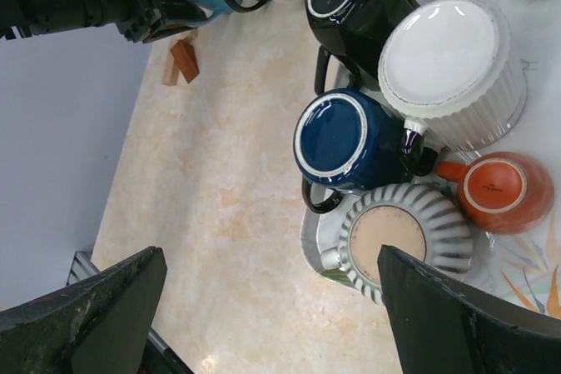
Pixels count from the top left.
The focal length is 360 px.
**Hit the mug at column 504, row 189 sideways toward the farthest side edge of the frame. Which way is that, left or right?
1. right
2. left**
2. left

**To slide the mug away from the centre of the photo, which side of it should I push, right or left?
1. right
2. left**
2. left

